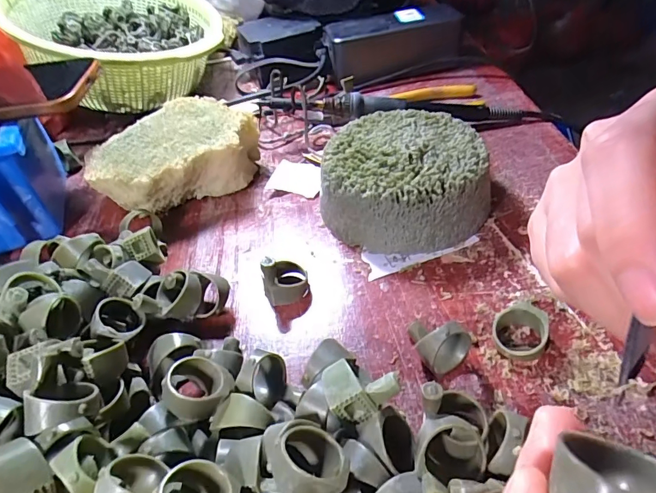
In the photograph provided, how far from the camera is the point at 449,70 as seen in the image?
0.43 metres

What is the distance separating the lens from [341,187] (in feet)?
0.84

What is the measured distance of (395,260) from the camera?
0.858ft

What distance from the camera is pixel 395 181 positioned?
0.24 meters

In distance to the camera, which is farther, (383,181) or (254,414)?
(383,181)

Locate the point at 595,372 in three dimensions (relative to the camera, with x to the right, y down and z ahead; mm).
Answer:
(121, 57, 194)

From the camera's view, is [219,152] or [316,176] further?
[316,176]

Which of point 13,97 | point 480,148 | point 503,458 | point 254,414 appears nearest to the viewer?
point 503,458

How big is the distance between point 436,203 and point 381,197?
0.03m

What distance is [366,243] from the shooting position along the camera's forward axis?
0.26 meters

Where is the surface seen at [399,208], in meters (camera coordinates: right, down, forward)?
(0.040, -0.022, 0.242)

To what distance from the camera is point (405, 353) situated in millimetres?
214

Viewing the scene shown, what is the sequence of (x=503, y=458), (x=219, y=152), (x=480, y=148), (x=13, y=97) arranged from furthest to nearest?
(x=13, y=97), (x=219, y=152), (x=480, y=148), (x=503, y=458)

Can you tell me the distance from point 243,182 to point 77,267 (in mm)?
130

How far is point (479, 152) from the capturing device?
26.2 cm

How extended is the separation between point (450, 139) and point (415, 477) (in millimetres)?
195

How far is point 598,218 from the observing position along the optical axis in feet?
0.35

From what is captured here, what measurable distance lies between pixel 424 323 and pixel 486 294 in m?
0.04

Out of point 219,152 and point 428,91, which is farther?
point 428,91

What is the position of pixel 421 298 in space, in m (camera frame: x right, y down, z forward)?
(0.052, 0.029, 0.238)

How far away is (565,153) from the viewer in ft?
1.05

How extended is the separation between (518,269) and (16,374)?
247 mm

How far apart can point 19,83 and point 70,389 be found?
1.046 ft
